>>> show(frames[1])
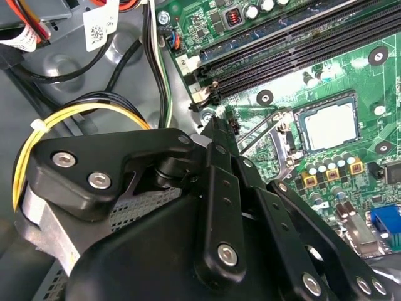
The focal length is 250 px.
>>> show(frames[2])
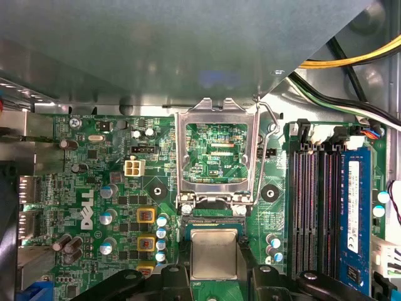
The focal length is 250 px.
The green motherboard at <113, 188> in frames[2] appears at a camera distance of 16 cm.
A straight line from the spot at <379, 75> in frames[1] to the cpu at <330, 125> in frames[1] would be 4 cm long.
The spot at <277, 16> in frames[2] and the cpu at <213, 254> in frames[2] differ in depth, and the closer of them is the spot at <277, 16> in frames[2].
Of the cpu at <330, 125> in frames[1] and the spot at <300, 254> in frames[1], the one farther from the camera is the cpu at <330, 125> in frames[1].
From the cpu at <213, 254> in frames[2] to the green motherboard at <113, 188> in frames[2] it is 8 cm.
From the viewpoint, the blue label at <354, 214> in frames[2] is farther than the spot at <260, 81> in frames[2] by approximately 3 cm.
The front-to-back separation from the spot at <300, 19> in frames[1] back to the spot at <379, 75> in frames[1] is 4 cm.
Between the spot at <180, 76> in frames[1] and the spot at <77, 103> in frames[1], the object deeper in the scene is the spot at <180, 76> in frames[1].
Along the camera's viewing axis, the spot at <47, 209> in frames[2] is 16 cm out.
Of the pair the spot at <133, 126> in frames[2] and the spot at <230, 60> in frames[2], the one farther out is the spot at <133, 126> in frames[2].
